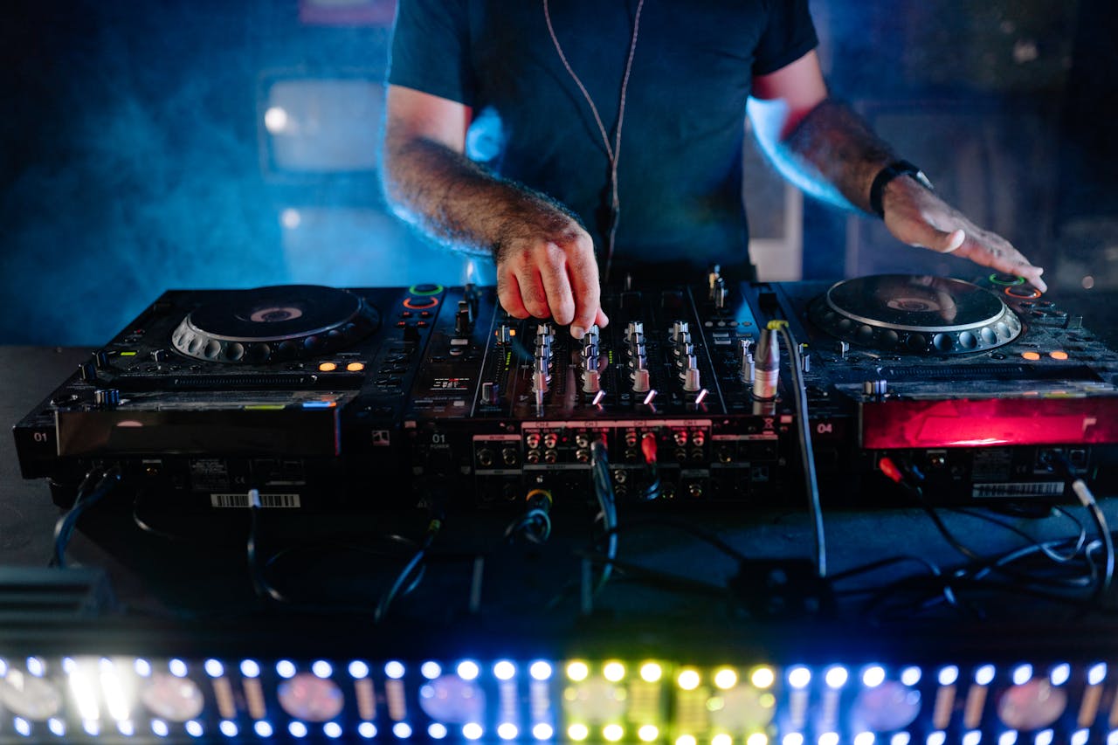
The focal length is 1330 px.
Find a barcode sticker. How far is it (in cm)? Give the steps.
Pixel: (264, 500)
Endpoints: (210, 499), (302, 503)
Size in the image = sqrt((302 - 210)^2 + (503 - 499)^2) = 92 px
Real size: about 7.8 cm
Depth = focal length * real size / size in the image = 1330 * 7.8 / 92 = 112.8 cm
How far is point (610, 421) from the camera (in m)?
1.096
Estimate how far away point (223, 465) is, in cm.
112.2
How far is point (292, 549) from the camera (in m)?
1.082
